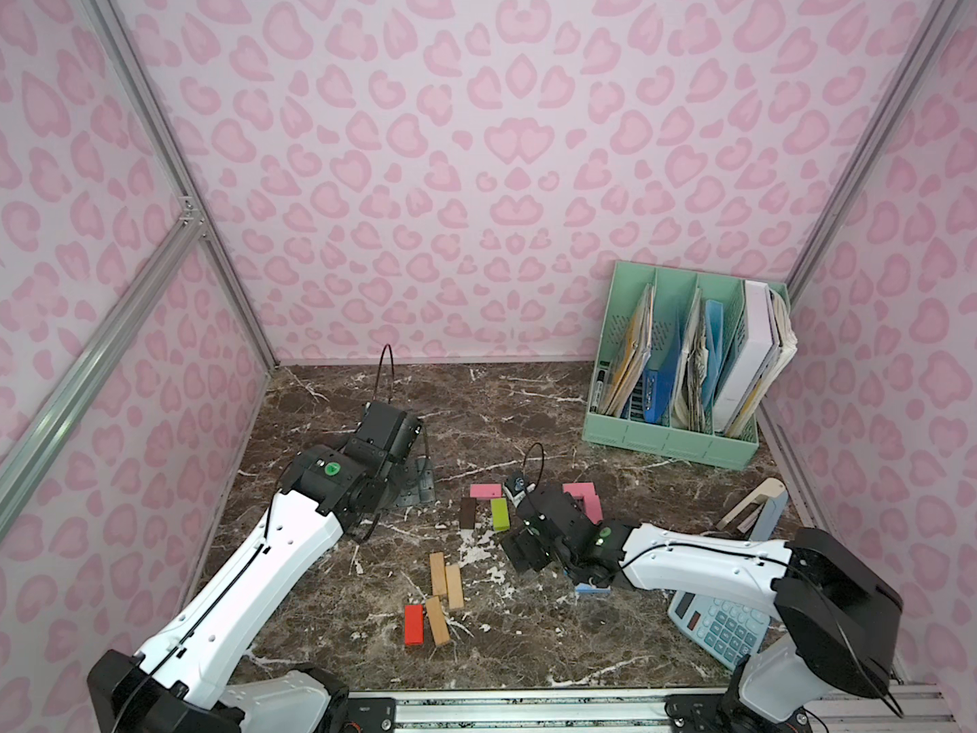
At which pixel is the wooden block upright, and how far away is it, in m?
(437, 562), 0.906 m
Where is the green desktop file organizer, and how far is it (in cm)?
(684, 363), 93.2 cm
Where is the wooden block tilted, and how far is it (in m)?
(453, 575), 0.894 m
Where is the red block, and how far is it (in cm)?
(414, 616), 85.3 cm
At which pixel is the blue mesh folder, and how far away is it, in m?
(658, 387), 1.172 m
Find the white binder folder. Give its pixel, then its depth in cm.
(762, 354), 90.6 cm
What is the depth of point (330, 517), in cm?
48.2
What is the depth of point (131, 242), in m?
0.816
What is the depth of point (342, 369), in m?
1.234
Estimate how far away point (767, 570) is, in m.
0.480
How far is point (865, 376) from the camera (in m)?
0.933
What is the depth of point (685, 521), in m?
0.966
